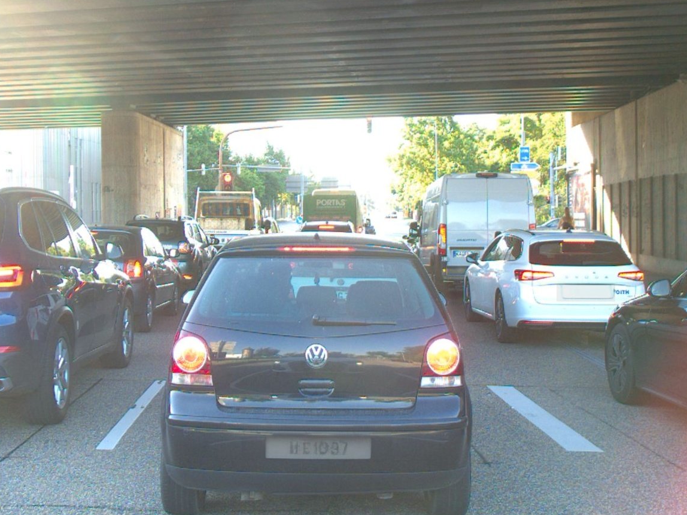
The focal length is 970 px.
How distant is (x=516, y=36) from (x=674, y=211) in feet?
23.8

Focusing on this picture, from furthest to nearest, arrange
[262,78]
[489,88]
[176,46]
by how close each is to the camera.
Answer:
[489,88], [262,78], [176,46]

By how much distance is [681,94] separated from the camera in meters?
23.7

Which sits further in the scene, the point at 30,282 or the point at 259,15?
the point at 259,15

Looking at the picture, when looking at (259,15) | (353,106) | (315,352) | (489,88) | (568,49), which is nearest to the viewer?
(315,352)

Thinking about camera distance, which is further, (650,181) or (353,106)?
(353,106)

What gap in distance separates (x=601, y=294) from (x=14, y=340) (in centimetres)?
793

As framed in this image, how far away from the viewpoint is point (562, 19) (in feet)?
59.8

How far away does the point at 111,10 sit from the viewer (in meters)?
17.0

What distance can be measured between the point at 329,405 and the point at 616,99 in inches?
1156

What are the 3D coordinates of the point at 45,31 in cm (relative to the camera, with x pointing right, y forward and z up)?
(-575, 1828, 416)

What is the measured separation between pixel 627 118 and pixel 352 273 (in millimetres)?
25249

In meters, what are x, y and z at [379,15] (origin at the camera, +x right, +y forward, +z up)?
(0.65, 17.63, 4.22)

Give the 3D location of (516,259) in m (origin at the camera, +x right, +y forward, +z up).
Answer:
(2.30, 12.98, -0.03)

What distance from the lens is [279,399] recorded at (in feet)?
15.3

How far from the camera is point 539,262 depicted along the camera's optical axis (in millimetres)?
12350

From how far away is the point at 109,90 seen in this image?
26936 millimetres

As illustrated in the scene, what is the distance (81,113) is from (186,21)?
16331mm

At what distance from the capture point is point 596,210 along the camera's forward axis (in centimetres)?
3257

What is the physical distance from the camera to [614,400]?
29.2 ft

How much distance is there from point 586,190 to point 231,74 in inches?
567

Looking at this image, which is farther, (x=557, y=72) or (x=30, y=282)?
(x=557, y=72)

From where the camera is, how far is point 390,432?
15.2 ft
